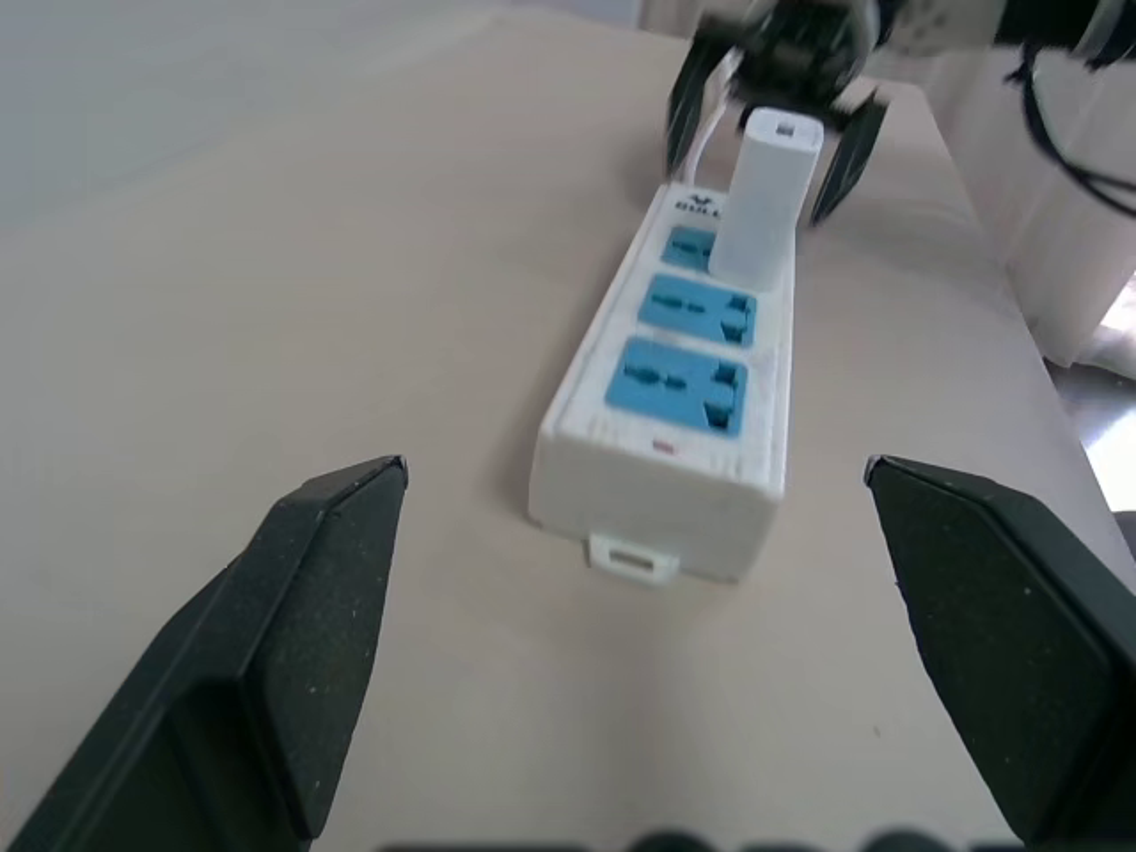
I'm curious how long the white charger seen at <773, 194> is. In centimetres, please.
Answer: 5.3
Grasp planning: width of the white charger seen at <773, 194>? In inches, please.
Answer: 0.9
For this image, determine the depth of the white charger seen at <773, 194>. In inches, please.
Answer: 8.0
